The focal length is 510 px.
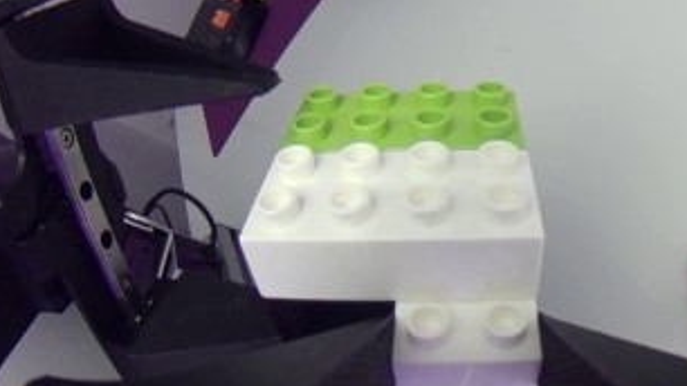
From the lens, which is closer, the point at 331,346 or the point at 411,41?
the point at 331,346

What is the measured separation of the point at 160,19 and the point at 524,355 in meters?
2.30

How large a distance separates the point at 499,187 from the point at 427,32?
37.8 cm

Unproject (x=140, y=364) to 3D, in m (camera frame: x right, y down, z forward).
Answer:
(-0.077, 0.060, 0.169)

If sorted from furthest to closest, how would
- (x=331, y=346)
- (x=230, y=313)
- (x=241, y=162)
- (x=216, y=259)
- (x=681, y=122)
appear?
(x=241, y=162) > (x=216, y=259) > (x=681, y=122) > (x=230, y=313) > (x=331, y=346)

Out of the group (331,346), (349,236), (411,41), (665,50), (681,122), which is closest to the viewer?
(331,346)

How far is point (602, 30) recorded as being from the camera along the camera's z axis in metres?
0.30

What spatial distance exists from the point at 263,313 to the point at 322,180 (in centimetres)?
6.8

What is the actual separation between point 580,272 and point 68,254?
246 mm

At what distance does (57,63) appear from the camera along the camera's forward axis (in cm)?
12.0

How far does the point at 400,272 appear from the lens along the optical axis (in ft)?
0.35

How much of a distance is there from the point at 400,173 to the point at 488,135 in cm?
2.6

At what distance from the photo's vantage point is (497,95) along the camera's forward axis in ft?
0.44

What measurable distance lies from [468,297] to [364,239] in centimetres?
2.7

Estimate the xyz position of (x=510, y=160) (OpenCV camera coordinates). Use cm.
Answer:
(3.8, -0.7, 11.1)

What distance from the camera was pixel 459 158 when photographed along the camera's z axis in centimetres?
12.0

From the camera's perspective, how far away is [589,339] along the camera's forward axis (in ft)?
0.26

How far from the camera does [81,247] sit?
0.17 m

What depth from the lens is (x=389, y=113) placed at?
0.464 ft

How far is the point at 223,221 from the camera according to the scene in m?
0.66

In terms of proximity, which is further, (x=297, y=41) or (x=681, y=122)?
(x=297, y=41)

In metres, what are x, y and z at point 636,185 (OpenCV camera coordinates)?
(0.158, -0.004, 0.245)

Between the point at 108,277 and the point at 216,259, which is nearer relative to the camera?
the point at 108,277
